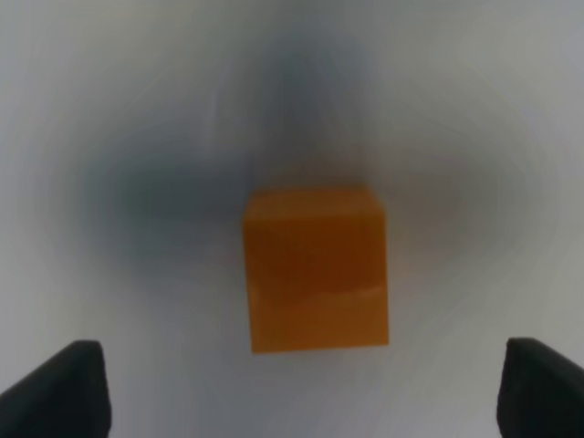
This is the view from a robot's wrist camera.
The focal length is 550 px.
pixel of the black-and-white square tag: no black-and-white square tag in view
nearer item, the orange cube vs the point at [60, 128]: the orange cube
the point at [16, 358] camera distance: 171 mm
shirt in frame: no
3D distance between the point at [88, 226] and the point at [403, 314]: 97 mm
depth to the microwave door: no microwave door in this image
